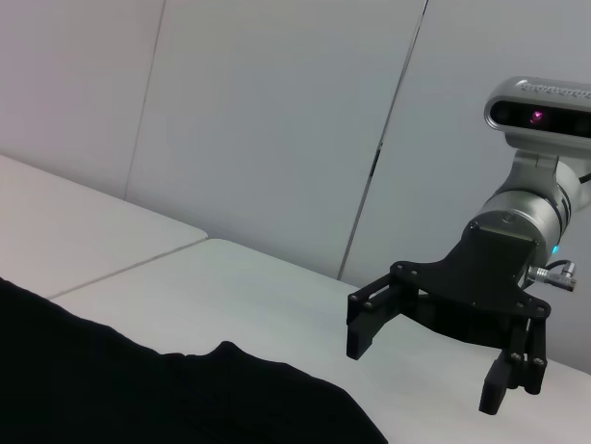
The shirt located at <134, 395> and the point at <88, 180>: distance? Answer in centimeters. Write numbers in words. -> fifty-nine centimetres
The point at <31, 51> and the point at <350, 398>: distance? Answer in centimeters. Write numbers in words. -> seventy-five centimetres
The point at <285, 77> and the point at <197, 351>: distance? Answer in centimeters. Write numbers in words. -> forty-five centimetres
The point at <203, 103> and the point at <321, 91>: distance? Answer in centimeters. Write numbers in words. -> eighteen centimetres
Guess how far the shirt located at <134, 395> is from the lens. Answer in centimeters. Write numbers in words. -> forty-three centimetres
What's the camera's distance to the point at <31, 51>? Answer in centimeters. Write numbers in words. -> ninety-three centimetres
